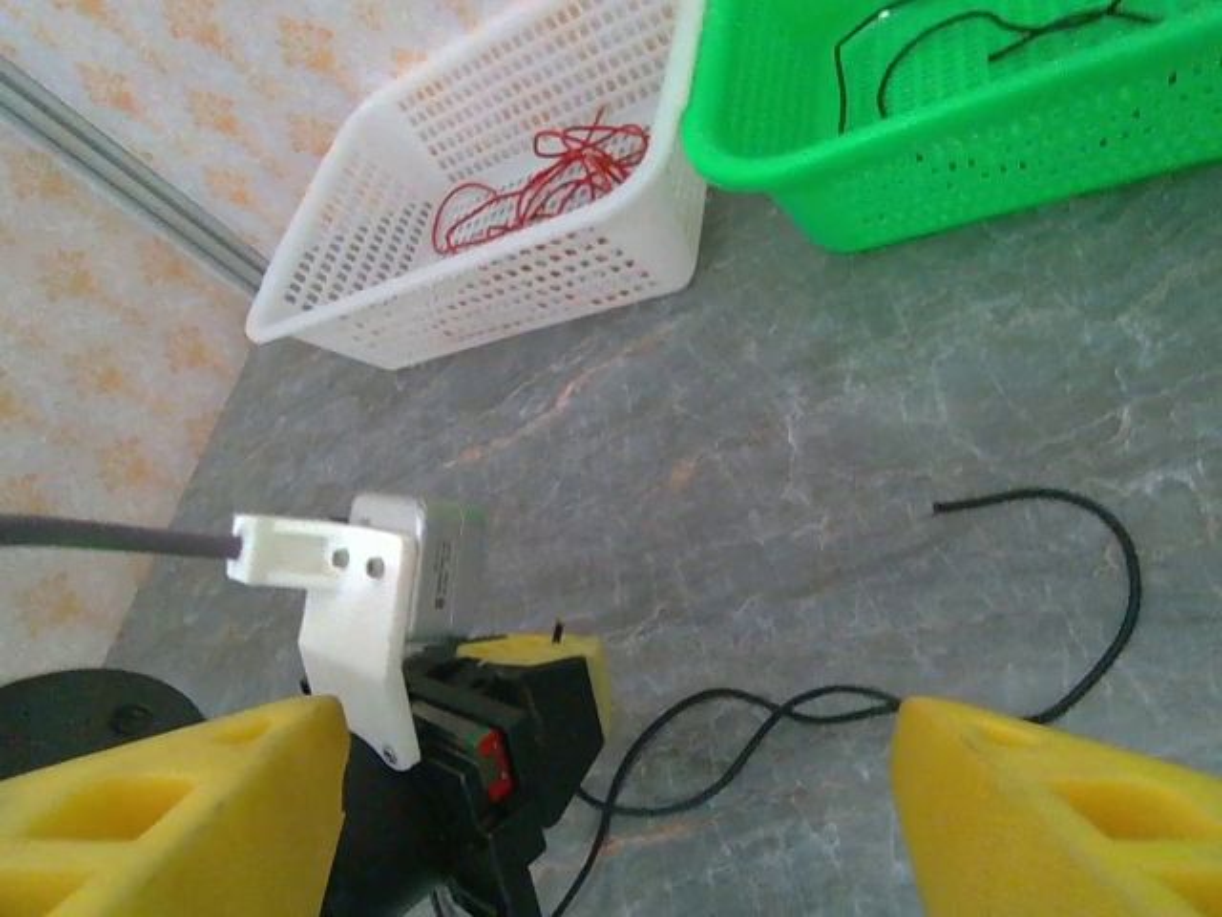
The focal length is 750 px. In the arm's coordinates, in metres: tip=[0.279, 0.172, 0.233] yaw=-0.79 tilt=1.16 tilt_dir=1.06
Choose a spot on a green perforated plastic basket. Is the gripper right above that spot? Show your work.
Green perforated plastic basket: pixel (993, 172)
Where the gripper would land: (981, 882)
Error right in the picture ≈ 0.086 m
Error up in the picture ≈ 0.257 m
Picture right, in the arm's axes = (cos(yaw), sin(yaw)) = (cos(-0.79), sin(-0.79)) = (0.704, -0.710)
Picture up, in the arm's axes = (-sin(yaw), cos(yaw)) = (0.710, 0.704)
Move = error right * picture right + error up * picture up = 0.086 * (0.704, -0.710) + 0.257 * (0.710, 0.704) = (0.243, 0.120) m
New position = tip + move = (0.279, 0.172) + (0.243, 0.120) = (0.522, 0.292) m
Length of the move = sqrt(0.243^2 + 0.120^2) = 0.271 m
Lined up (within 0.02 m)? 0.271 >= 0.02, so no
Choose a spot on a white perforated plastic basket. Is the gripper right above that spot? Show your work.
White perforated plastic basket: pixel (382, 306)
Where the gripper would land: (981, 882)
Error right in the picture ≈ -0.249 m
Error up in the picture ≈ 0.321 m
Picture right, in the arm's axes = (cos(yaw), sin(yaw)) = (cos(-0.79), sin(-0.79)) = (0.704, -0.710)
Picture up, in the arm's axes = (-sin(yaw), cos(yaw)) = (0.710, 0.704)
Move = error right * picture right + error up * picture up = -0.249 * (0.704, -0.710) + 0.321 * (0.710, 0.704) = (0.053, 0.403) m
New position = tip + move = (0.279, 0.172) + (0.053, 0.403) = (0.332, 0.575) m
Length of the move = sqrt(0.053^2 + 0.403^2) = 0.406 m
Lined up (within 0.02 m)? 0.406 >= 0.02, so no
